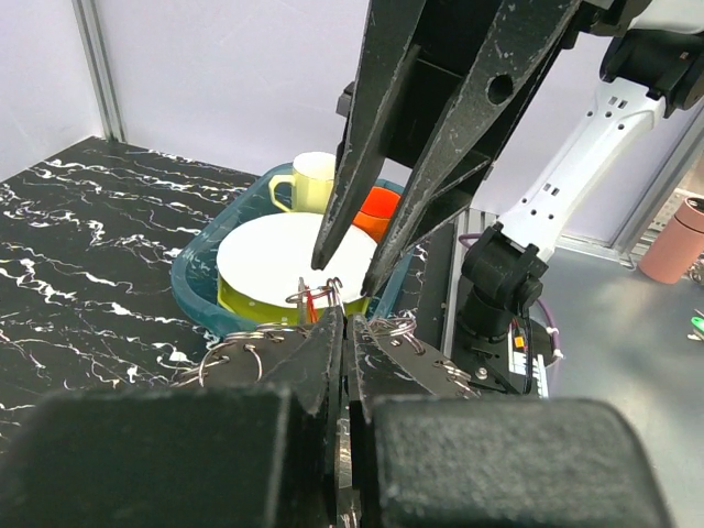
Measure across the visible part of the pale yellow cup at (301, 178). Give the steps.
Physical span ≈ 8.8 cm
Endpoints: (300, 211), (302, 152)
Apparent span = √((302 - 300)² + (211 - 152)²) = 59 px
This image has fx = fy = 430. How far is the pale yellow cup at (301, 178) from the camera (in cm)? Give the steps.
Depth = focal length × physical span / apparent span = 430 × 8.8 / 59 = 64.1 cm
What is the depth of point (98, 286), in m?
0.551
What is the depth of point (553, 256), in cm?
73.8
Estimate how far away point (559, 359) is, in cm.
55.8
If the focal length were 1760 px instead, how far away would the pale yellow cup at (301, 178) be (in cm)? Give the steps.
Depth = focal length × physical span / apparent span = 1760 × 8.8 / 59 = 262.5 cm
